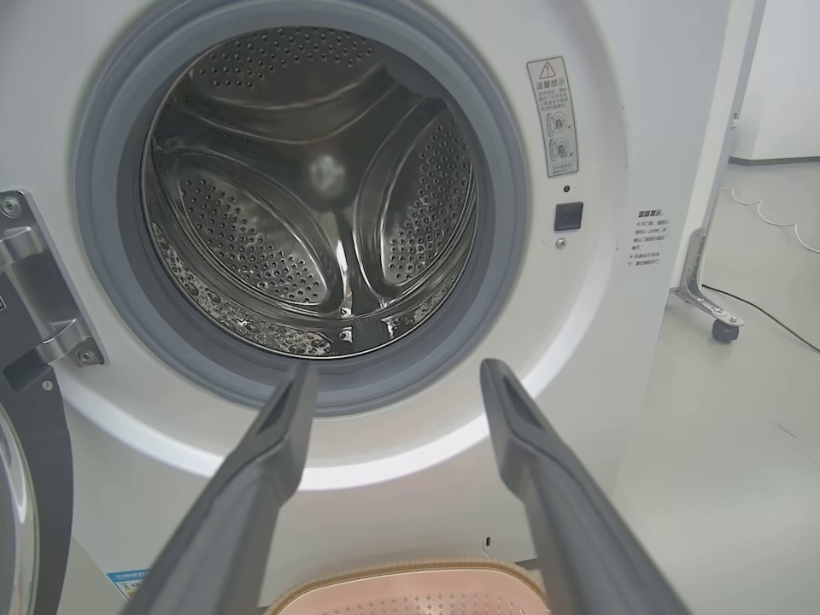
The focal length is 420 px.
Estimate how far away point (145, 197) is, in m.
0.333
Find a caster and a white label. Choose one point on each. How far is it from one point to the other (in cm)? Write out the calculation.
Caster: at (723, 331), depth: about 96.4 cm
White label: at (545, 69), depth: about 27.8 cm
Difference in the image plane: about 69.5 cm
Depth difference = 96.4 - 27.8 = 68.6 cm
Distance = sqrt(difference in the image plane^2 + depth difference^2) = sqrt(69.5^2 + 68.6^2) = 97.7 cm
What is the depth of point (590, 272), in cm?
33.9
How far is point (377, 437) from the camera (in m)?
0.404
